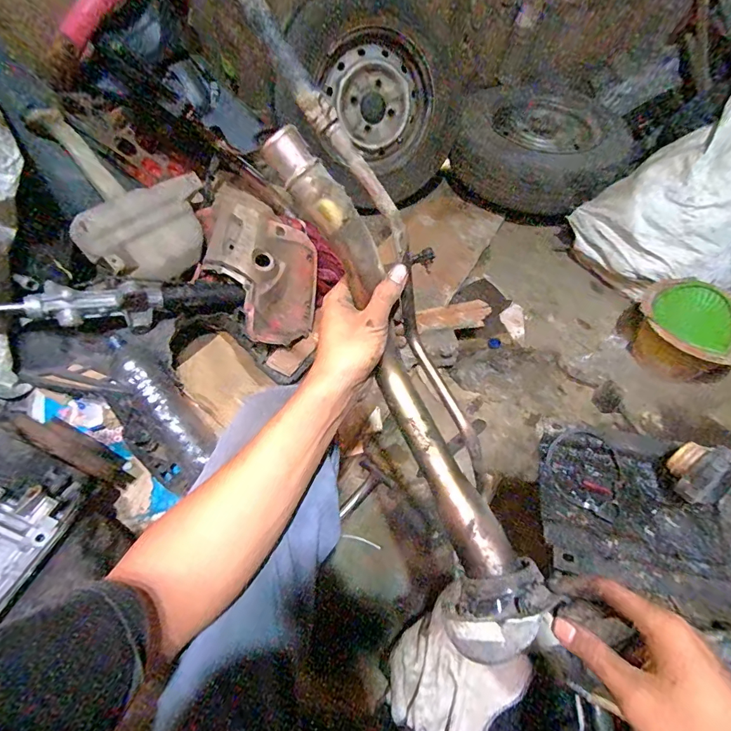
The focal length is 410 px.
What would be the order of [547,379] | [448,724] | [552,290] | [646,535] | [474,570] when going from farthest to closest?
[552,290] → [547,379] → [448,724] → [646,535] → [474,570]

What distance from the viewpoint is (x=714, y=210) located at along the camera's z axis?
37.56 inches

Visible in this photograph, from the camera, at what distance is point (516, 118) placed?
1284 millimetres

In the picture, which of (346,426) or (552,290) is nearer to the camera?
(346,426)

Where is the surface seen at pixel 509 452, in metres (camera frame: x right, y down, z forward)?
(0.323, 0.194, 0.921)

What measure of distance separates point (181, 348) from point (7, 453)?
15.68 inches

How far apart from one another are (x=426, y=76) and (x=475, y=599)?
1.304 metres

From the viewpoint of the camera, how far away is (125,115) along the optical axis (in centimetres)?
90.5

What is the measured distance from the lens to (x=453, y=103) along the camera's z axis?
1240mm

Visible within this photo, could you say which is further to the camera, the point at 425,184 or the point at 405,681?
the point at 425,184

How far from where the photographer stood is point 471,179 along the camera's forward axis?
133.7 centimetres

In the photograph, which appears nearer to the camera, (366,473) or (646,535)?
(646,535)

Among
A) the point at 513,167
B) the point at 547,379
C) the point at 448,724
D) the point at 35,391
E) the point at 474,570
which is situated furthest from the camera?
the point at 513,167

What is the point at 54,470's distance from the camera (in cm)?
59.4

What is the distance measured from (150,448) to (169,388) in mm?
128

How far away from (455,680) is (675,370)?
868 millimetres

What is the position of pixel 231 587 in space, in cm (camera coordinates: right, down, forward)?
(-11.4, 19.0, 35.1)

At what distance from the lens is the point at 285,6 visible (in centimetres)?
104.7

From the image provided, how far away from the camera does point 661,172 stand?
39.79 inches

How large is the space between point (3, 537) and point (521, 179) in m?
1.470

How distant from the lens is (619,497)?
47.2cm

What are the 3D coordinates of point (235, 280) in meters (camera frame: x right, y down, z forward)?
(-0.299, -0.195, 0.954)

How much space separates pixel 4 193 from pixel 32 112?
18.5 cm
